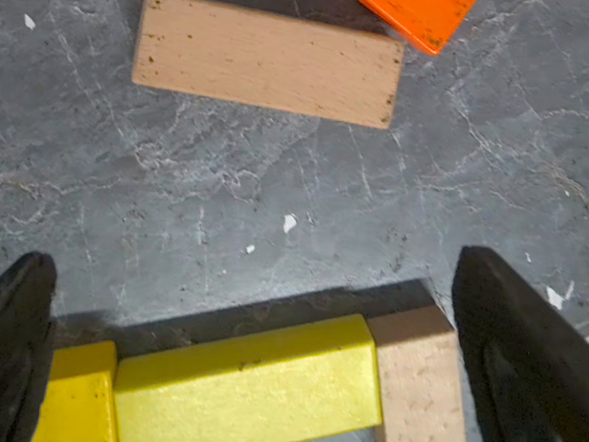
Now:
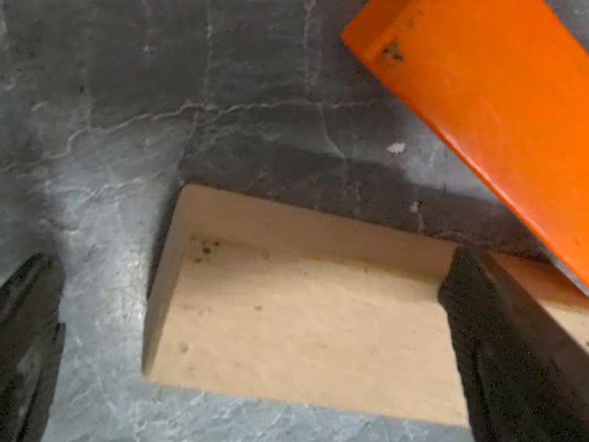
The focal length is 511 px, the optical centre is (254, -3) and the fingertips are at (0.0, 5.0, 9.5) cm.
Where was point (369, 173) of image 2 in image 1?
out of view
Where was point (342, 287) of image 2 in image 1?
[235, 23]
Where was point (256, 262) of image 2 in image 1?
[185, 8]
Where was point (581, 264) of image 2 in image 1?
[380, 3]
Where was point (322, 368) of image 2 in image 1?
[231, 74]
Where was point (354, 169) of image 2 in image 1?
out of view
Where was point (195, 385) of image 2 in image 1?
[160, 85]
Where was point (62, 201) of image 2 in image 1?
out of view
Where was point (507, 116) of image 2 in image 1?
out of view
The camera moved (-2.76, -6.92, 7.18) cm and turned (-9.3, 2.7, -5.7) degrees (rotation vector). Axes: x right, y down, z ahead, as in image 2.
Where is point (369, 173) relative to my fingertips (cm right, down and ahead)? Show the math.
Match in image 1: out of view, so can't triangulate
Estimated depth ≈ 10.3 cm
Right of the camera ≈ 2.3 cm
Down from the camera ≈ 3.3 cm
From the fingertips = (right, down, depth) − fingertips = (2.3, 3.3, 10.3) − (0.0, 5.0, 9.5) = (2.3, -1.7, 0.8) cm
Would closing now pinch that exact spot? maybe
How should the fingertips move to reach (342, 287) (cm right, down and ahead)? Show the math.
Match in image 1: (235, 23)
Lens distortion: small
With the camera's turn undone = (235, 23) rotated by (9.3, -2.7, 5.7) degrees = (212, -63)
Shift in y = -63 − 287 = -350 px
Pixels from centre = -63 − (-3) = -60 px
Depth = (focal length × move down − pixels from centre × move ahead) / shift = (511 × (-6.92) − (-60) × 7.18) / (-350) = (-3536.12 − (-430.8)) / (-350) = -3105.32 / (-350) = 8.9 cm
Right of the camera ≈ 1.5 cm
Down from the camera ≈ 4.7 cm
From the fingertips = (right, down, depth) − fingertips = (1.5, 4.7, 8.9) − (0.0, 5.0, 9.5) = (1.5, -0.3, -0.6) cm
Would closing now pinch that exact spot? yes
